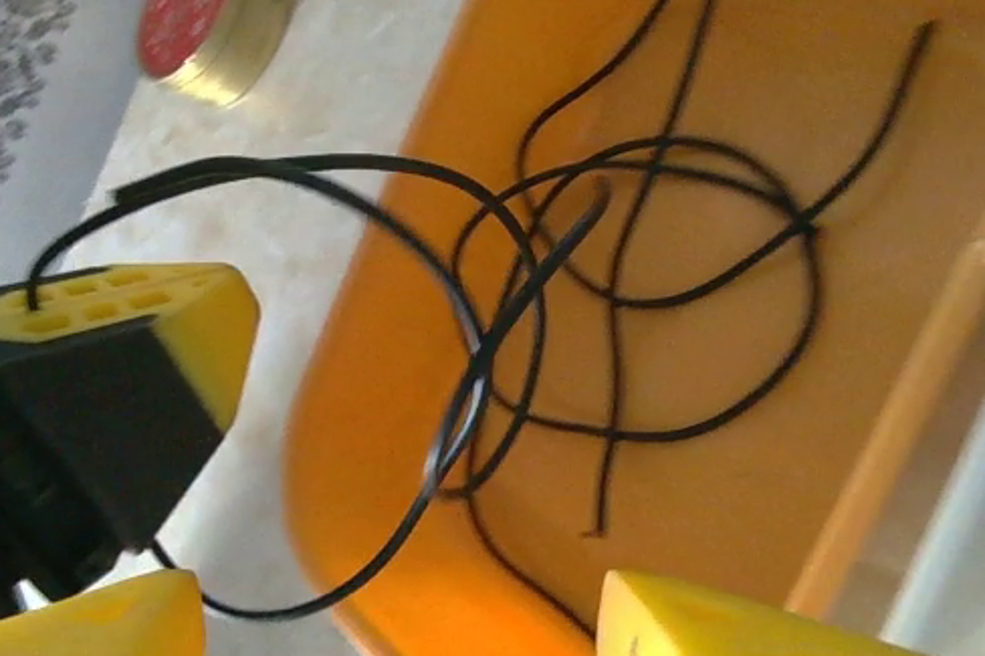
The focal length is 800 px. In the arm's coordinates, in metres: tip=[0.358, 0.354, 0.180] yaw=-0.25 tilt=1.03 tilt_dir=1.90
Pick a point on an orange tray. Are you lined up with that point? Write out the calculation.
Orange tray: pixel (416, 586)
Going straight down, the gripper lands at: (812, 599)
Offset right in the picture ~ -0.111 m
Offset up in the picture ~ 0.005 m
Picture right, in the arm's axes = (cos(yaw), sin(yaw)) = (cos(-0.25), sin(-0.25)) = (0.969, -0.247)
Picture up, in the arm's axes = (-sin(yaw), cos(yaw)) = (0.247, 0.969)
Move = offset right * picture right + offset up * picture up = -0.111 * (0.969, -0.247) + 0.005 * (0.247, 0.969) = (-0.106, 0.032) m
Target = tip + move = (0.358, 0.354) + (-0.106, 0.032) = (0.252, 0.386) m
Distance to move = sqrt((-0.106)**2 + 0.032**2) = 0.111 m
Lined up (within 0.02 m)? 0.111 >= 0.02, so no
